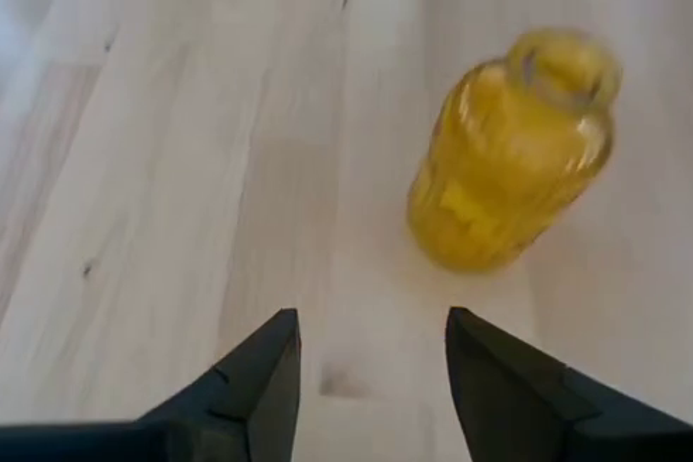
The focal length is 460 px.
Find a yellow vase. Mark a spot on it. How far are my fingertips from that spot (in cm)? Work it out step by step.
Where the fingertips would meet: at (374, 334), depth ~ 10.9 cm
Yellow vase: at (517, 157), depth ~ 15.7 cm
Forward = object depth - fingertip depth = 15.7 - 10.9 = 4.8 cm
Right of the fingertips ~ 5.4 cm
Down from the fingertips ~ -5.2 cm
Distance = sqrt(forward**2 + right**2 + down**2) = sqrt(4.8**2 + 5.4**2 + (-5.2)**2) = 8.9 cm
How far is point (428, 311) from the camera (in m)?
0.207
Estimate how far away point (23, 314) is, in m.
0.198
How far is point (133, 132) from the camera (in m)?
0.243
